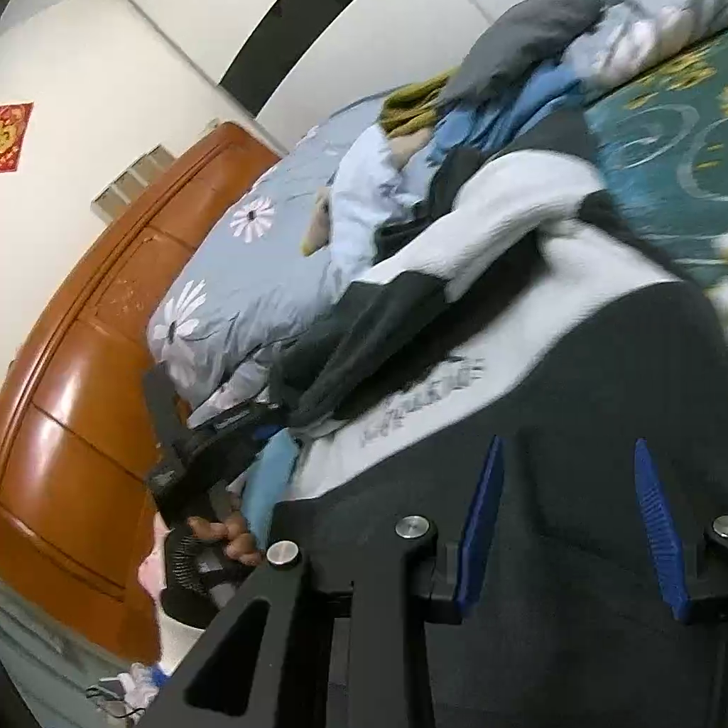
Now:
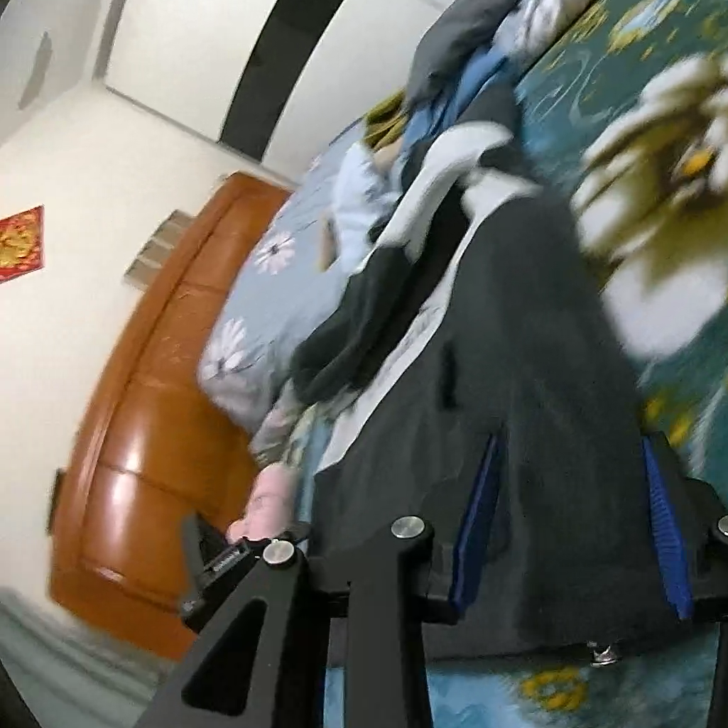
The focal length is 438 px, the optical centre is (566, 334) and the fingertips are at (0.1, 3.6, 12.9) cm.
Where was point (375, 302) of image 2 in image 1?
[390, 330]
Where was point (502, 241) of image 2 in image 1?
[641, 338]
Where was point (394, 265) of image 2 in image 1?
[428, 297]
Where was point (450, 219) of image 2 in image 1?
[516, 262]
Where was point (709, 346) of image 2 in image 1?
out of view
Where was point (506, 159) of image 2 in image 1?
[608, 214]
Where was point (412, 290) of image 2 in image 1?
[444, 331]
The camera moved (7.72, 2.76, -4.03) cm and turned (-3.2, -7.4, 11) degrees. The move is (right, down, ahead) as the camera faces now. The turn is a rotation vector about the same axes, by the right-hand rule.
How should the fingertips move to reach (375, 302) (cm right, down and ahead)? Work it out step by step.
In image 1: (390, 330)
Lens distortion: too large to triangulate
Estimated depth ≈ 33.2 cm
Right of the camera ≈ -15.6 cm
Down from the camera ≈ -2.5 cm
From the fingertips = (right, down, depth) - fingertips = (-15.6, -2.5, 33.2) - (0.1, 3.6, 12.9) = (-15.7, -6.1, 20.3) cm
If I closed now, would that point be between the fingertips? no
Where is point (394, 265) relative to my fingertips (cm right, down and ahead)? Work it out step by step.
In image 1: (428, 297)
Lens distortion: too large to triangulate
Estimated depth ≈ 31.4 cm
Right of the camera ≈ -13.2 cm
Down from the camera ≈ -5.2 cm
From the fingertips = (right, down, depth) - fingertips = (-13.2, -5.2, 31.4) - (0.1, 3.6, 12.9) = (-13.3, -8.8, 18.5) cm
If I closed now, would that point be between the fingertips? no
